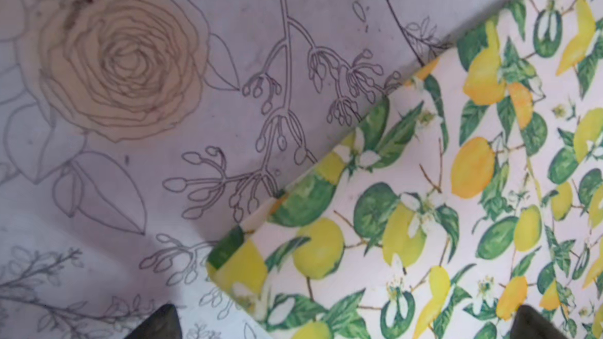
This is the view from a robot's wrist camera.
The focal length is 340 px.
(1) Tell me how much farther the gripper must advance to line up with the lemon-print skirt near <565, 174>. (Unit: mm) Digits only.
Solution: 82
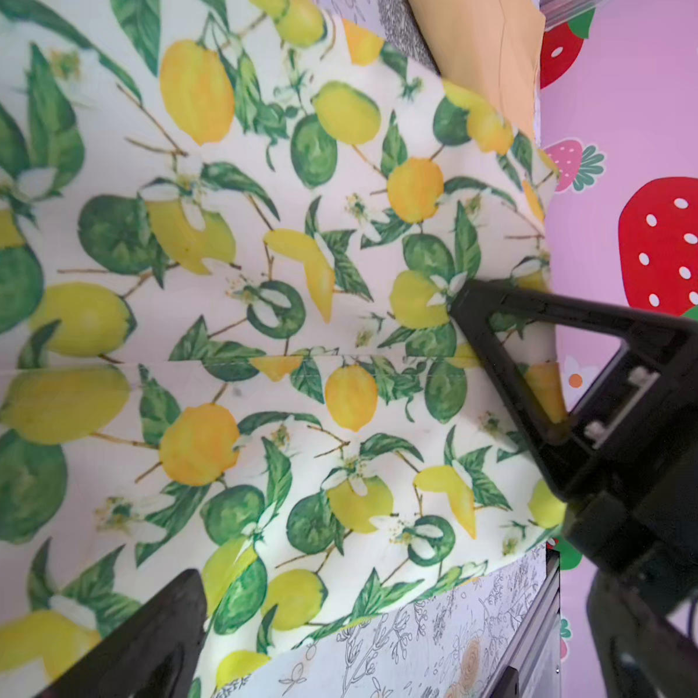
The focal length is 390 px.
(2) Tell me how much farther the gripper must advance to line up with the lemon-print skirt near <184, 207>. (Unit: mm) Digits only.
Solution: 63
